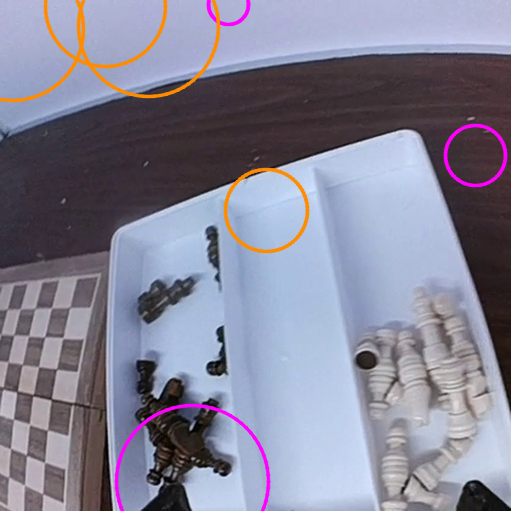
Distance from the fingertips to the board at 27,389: 37 centimetres.
